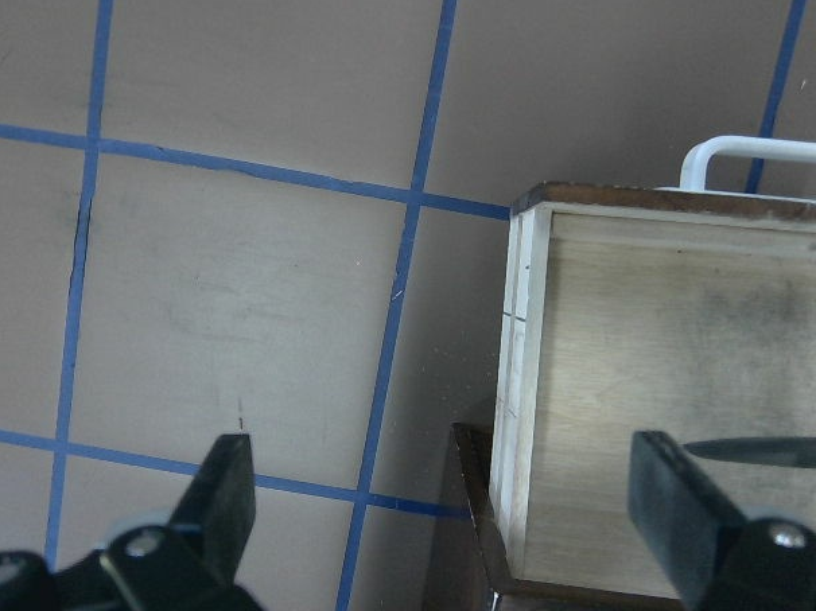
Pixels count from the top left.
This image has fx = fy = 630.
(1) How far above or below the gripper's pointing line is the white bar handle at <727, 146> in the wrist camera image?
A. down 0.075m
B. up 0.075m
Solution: B. up 0.075m
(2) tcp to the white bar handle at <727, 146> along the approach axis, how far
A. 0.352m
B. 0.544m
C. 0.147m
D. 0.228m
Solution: D. 0.228m
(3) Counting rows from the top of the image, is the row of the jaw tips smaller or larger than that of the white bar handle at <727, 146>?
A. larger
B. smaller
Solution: A. larger
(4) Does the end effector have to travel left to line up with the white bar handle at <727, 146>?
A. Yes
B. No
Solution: B. No
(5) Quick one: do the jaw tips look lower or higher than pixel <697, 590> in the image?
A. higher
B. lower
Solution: A. higher
